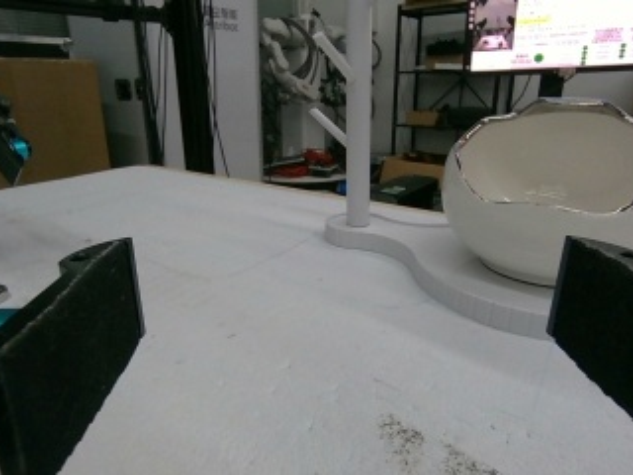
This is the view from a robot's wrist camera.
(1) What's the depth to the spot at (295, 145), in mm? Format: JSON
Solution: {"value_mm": 3302}
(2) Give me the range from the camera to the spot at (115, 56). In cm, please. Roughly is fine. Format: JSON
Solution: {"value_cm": 217}
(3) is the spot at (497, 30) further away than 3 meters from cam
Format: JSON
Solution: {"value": false}
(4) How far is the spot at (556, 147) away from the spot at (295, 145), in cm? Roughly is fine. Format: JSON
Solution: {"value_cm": 309}
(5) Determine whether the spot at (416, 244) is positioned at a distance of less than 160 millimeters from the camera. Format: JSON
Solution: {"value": false}
